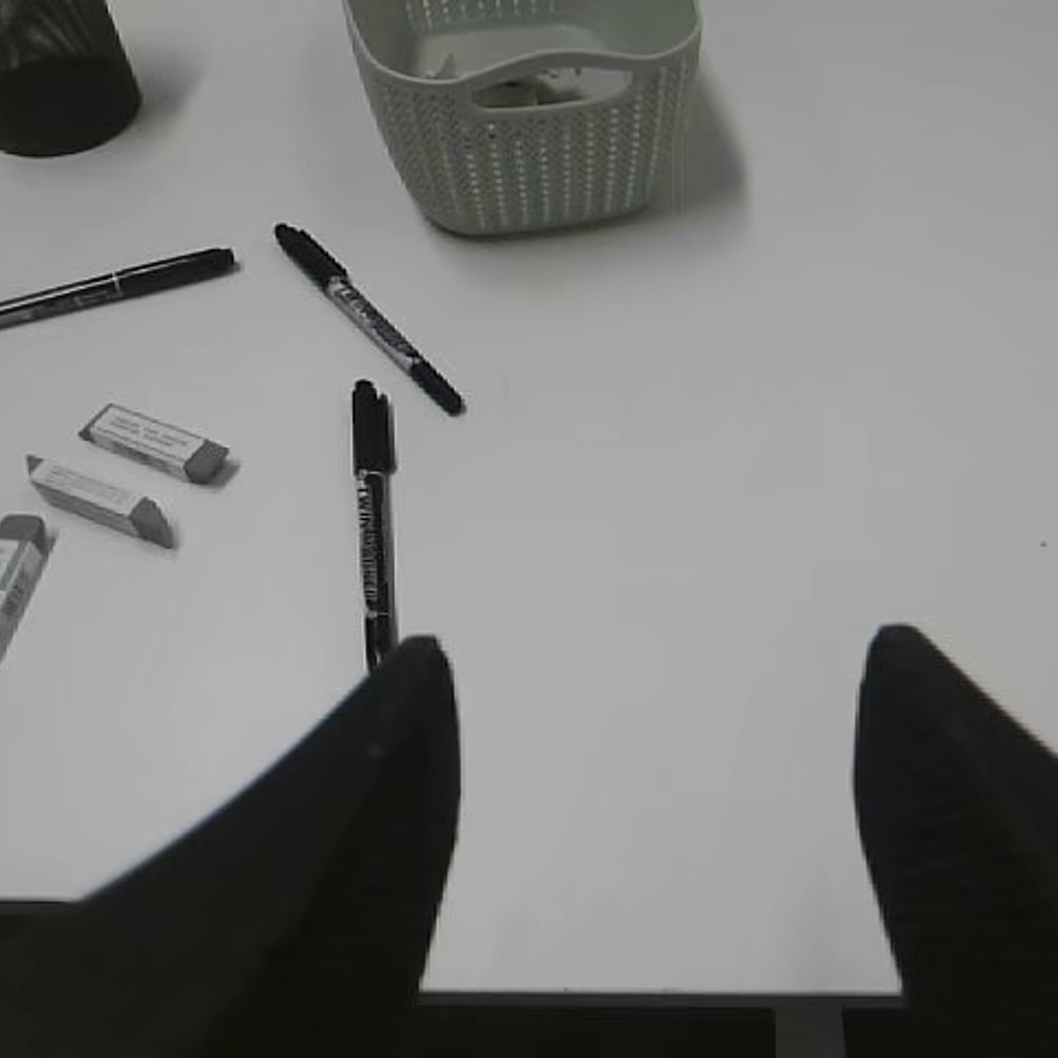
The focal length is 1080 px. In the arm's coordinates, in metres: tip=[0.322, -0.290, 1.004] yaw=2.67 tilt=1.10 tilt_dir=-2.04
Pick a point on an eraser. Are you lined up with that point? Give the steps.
Eraser: at (120, 508)
Going straight down, the gripper lands: below the image
Error right in the image ~ -0.193 m
Error up in the image ~ 0.189 m
Image right, in the arm's axes = (cos(yaw), sin(yaw)) = (cos(2.67), sin(2.67)) = (-0.891, 0.454)
Image up, in the arm's axes = (-sin(yaw), cos(yaw)) = (-0.454, -0.891)
Move = error right * image right + error up * image up = -0.193 * (-0.891, 0.454) + 0.189 * (-0.454, -0.891) = (0.086, -0.256) m
Target = tip + move = (0.322, -0.290) + (0.086, -0.256) = (0.408, -0.546) m
Distance to move = sqrt(0.086**2 + (-0.256)**2) = 0.270 m
Lined up (within 0.02 m)? 0.270 >= 0.02, so no
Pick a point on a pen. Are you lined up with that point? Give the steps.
Pen: at (329, 276)
Going straight down, the gripper lands: below the image
Error right in the image ~ -0.143 m
Error up in the image ~ 0.323 m
Image right, in the arm's axes = (cos(yaw), sin(yaw)) = (cos(2.67), sin(2.67)) = (-0.891, 0.454)
Image up, in the arm's axes = (-sin(yaw), cos(yaw)) = (-0.454, -0.891)
Move = error right * image right + error up * image up = -0.143 * (-0.891, 0.454) + 0.323 * (-0.454, -0.891) = (-0.019, -0.353) m
Target = tip + move = (0.322, -0.290) + (-0.019, -0.353) = (0.303, -0.643) m
Distance to move = sqrt((-0.019)**2 + (-0.353)**2) = 0.354 m
Lined up (within 0.02 m)? 0.354 >= 0.02, so no
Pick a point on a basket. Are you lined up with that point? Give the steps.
Basket: at (530, 115)
Going straight down, the gripper lands: below the image
Error right in the image ~ -0.049 m
Error up in the image ~ 0.348 m
Image right, in the arm's axes = (cos(yaw), sin(yaw)) = (cos(2.67), sin(2.67)) = (-0.891, 0.454)
Image up, in the arm's axes = (-sin(yaw), cos(yaw)) = (-0.454, -0.891)
Move = error right * image right + error up * image up = -0.049 * (-0.891, 0.454) + 0.348 * (-0.454, -0.891) = (-0.114, -0.332) m
Target = tip + move = (0.322, -0.290) + (-0.114, -0.332) = (0.208, -0.622) m
Distance to move = sqrt((-0.114)**2 + (-0.332)**2) = 0.351 m
Lined up (within 0.02 m)? 0.351 >= 0.02, so no
